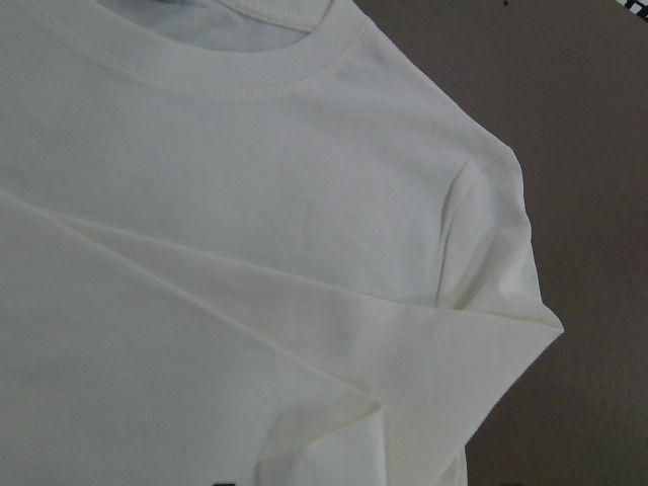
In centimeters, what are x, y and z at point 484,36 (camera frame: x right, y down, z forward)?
(10.5, -13.4, 30.7)

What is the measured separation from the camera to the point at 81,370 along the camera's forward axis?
6.94 inches

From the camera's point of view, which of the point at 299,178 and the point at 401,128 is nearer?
the point at 299,178

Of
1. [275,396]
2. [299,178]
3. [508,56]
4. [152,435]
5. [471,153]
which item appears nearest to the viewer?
[152,435]

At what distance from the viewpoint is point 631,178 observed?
0.337 m

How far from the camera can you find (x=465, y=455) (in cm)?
23.4

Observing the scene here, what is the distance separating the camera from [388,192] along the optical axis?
25.0 cm

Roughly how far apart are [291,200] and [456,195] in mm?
101

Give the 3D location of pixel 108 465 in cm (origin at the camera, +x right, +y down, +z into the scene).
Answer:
(-8.0, 8.3, 17.3)

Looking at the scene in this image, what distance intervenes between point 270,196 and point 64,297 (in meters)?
0.096

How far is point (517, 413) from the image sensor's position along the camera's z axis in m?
0.252

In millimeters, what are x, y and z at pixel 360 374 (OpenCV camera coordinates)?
(17, 63, 221)

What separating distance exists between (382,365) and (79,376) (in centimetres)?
13.1

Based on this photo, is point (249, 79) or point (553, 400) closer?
point (249, 79)

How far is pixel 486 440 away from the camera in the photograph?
0.791ft

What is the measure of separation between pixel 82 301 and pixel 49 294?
12 mm

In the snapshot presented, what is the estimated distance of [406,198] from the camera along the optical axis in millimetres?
254

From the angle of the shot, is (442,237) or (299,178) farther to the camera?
(442,237)

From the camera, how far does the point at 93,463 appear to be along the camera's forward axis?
0.171 m

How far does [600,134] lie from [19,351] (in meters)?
0.368

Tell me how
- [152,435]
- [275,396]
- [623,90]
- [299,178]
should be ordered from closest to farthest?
[152,435] → [275,396] → [299,178] → [623,90]

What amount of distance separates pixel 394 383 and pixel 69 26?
21.9cm

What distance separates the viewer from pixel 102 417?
6.90 inches
